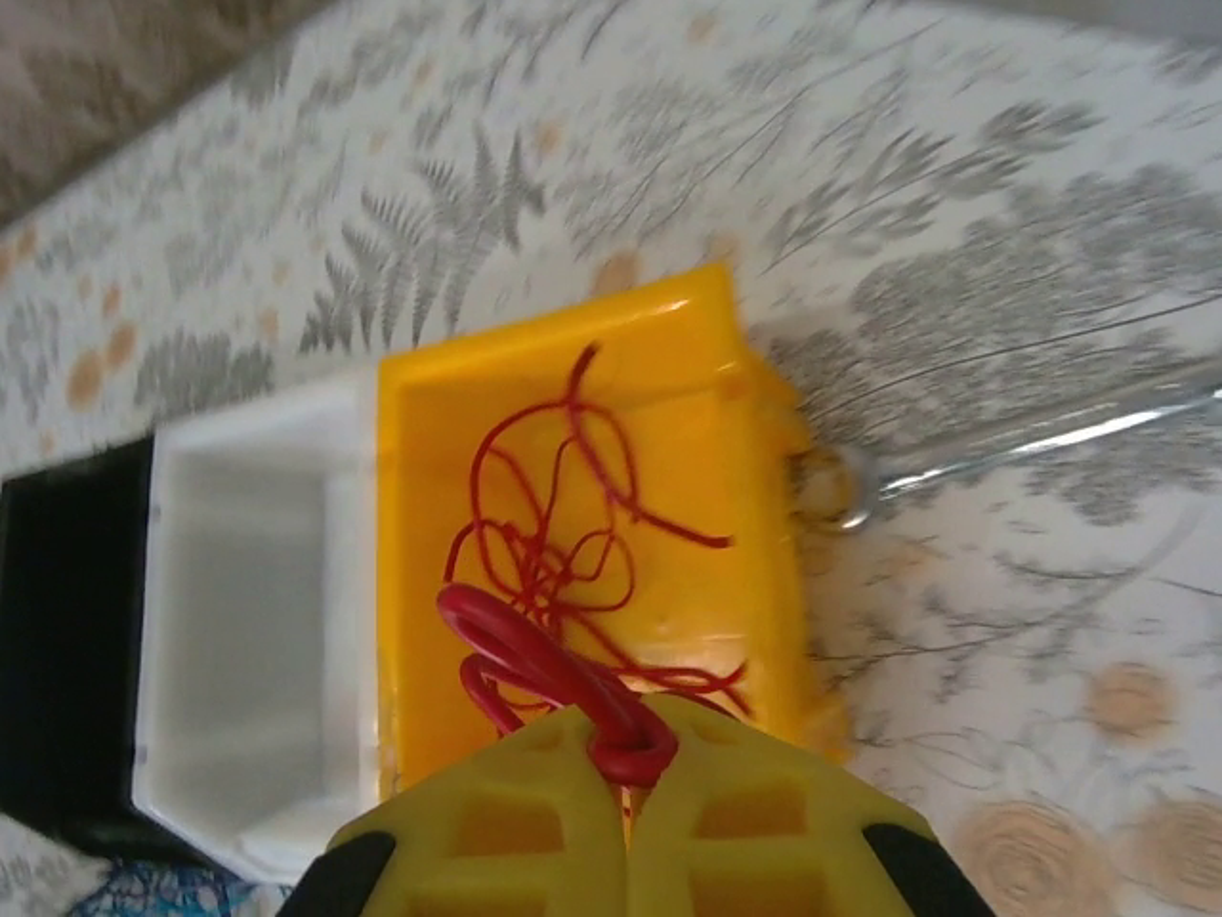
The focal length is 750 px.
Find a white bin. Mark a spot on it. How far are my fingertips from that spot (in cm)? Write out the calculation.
Where the fingertips would meet: pixel (626, 742), depth ≈ 9.3 cm
White bin: pixel (256, 707), depth ≈ 30.4 cm
Ahead = object depth − fingertip depth = 30.4 − 9.3 = 21.1 cm
Right of the fingertips ≈ -14.9 cm
Down from the fingertips ≈ 6.7 cm
Straight-line distance = √(ahead² + right² + down²) = √(21.1² + (-14.9)² + 6.7²) = 26.7 cm
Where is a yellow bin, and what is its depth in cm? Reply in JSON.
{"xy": [646, 377], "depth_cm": 25.7}
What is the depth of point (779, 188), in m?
0.273
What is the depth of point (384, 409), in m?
0.237
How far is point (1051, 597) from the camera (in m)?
0.213
